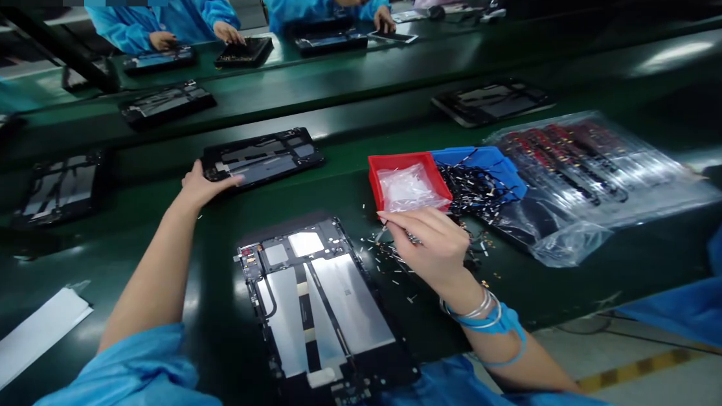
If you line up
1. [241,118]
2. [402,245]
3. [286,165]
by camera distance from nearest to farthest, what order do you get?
[402,245]
[286,165]
[241,118]

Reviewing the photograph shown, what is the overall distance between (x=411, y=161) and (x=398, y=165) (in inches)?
1.05

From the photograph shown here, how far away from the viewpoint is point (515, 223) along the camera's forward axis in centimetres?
35.5

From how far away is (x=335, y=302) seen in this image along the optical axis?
247mm

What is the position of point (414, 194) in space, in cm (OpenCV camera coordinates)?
(8.5, -1.9, 35.5)

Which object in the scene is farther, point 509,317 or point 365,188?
point 365,188

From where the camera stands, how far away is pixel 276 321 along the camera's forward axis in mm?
235

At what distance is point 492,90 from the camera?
560 millimetres

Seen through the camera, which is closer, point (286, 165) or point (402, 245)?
point (402, 245)

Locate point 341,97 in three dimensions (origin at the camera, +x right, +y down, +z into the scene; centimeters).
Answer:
(-5.7, -39.9, 56.9)

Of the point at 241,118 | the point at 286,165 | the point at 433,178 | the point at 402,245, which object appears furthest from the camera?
the point at 241,118

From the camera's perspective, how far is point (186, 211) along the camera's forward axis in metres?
0.253

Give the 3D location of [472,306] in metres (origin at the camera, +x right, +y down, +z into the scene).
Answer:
(0.116, 0.146, 0.240)

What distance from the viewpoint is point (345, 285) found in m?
0.256

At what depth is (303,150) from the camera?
0.419m

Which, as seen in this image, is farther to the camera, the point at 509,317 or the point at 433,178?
the point at 433,178

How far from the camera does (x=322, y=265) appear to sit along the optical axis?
0.263 metres

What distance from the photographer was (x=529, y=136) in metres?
0.443

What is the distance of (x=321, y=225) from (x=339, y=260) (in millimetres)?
66

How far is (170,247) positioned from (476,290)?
0.365 meters

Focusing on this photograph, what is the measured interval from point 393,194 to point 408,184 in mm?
49

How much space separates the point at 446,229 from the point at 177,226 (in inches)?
12.94

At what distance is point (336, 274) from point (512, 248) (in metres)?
0.293
